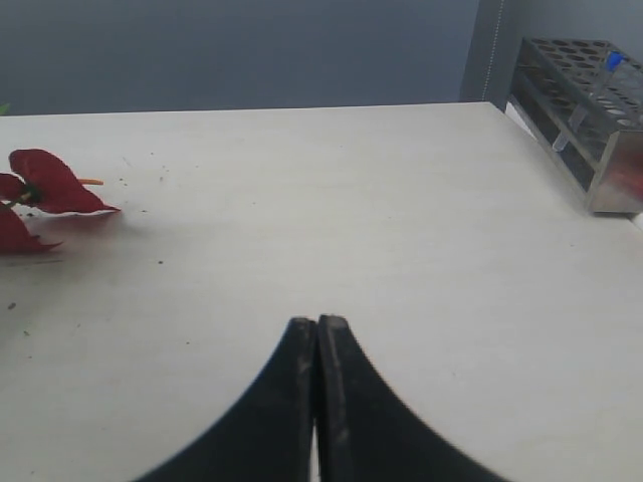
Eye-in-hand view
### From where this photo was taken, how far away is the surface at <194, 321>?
Around 34.5 cm.

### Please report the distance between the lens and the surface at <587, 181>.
Around 46.4 cm.

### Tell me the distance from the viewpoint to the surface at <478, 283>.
Around 38.0 cm.

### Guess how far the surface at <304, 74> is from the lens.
Around 88.1 cm.

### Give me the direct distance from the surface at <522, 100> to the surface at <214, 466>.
Around 62.5 cm.

